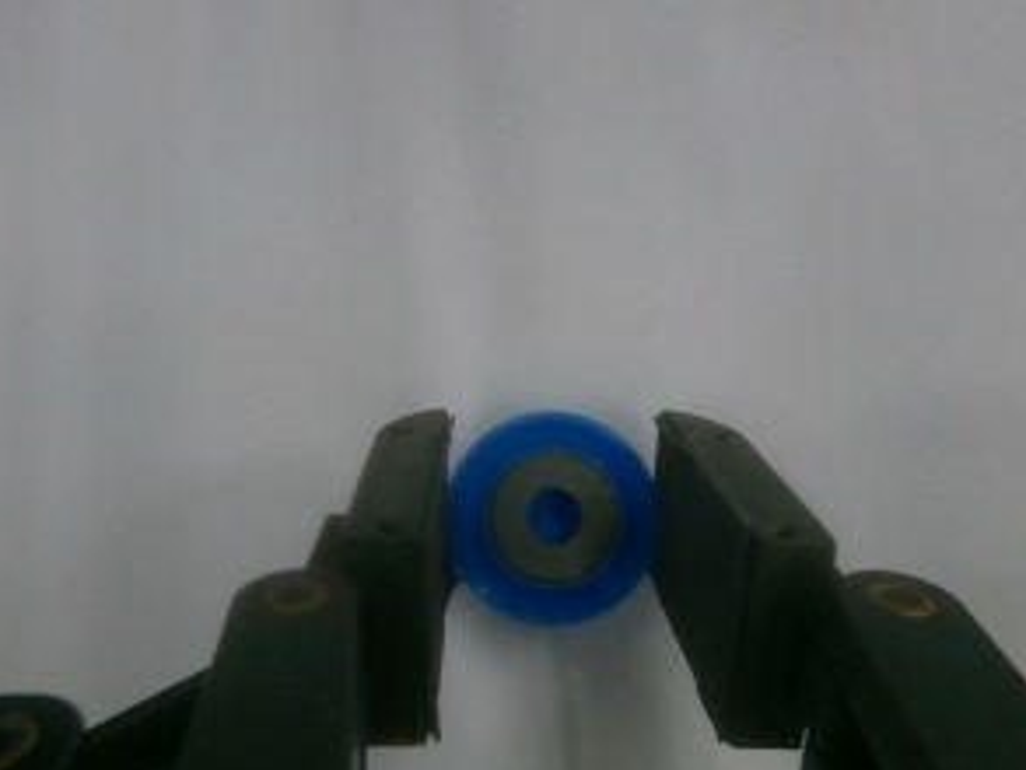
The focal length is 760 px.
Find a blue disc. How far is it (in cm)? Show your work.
Position in the image: (551, 481)
Opposite edges: (555, 414), (555, 624)
Span in the image = 624 − 414 = 210 px
Physical span ≈ 2.4 cm
Depth = focal length × physical span / span in the image = 760 × 2.4 / 210 = 8.7 cm
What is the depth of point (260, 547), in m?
0.118
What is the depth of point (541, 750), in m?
0.111
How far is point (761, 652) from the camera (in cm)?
7.0
